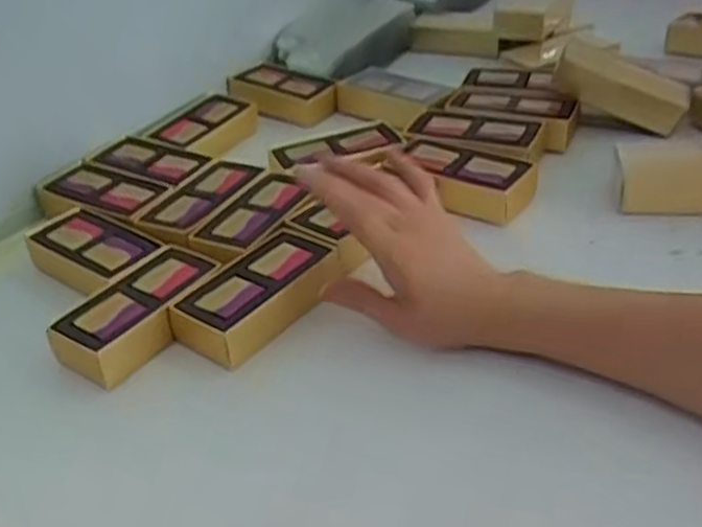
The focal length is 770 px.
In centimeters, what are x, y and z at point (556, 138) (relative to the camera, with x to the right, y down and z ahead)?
(18.6, -11.4, 70.8)

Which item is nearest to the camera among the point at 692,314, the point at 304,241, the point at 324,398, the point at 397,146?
the point at 692,314

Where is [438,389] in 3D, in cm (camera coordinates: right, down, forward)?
(5.4, 7.8, 47.6)

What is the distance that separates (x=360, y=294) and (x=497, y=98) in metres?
0.330

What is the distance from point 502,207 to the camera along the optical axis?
608 mm

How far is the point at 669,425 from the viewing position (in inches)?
17.07

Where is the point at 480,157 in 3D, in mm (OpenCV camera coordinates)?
(105, -87, 635)

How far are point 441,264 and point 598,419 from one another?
0.128 m

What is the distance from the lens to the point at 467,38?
2.989ft

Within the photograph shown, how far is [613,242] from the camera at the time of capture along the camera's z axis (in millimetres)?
580

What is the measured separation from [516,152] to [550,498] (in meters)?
0.307

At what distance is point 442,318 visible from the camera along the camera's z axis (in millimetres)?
480

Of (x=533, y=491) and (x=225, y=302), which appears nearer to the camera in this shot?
(x=533, y=491)

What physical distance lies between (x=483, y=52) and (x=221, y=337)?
1.802 feet

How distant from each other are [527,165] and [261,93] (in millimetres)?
290

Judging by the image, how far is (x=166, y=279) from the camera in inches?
21.14

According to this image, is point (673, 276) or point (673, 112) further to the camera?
point (673, 112)

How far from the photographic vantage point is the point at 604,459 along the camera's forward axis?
441 mm

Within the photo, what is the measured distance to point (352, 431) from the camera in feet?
1.551

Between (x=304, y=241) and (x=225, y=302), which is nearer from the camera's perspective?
(x=225, y=302)

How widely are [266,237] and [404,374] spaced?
0.469ft

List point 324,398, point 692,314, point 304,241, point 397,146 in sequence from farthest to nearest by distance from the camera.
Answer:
1. point 397,146
2. point 304,241
3. point 324,398
4. point 692,314

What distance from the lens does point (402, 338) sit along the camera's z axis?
1.594 feet
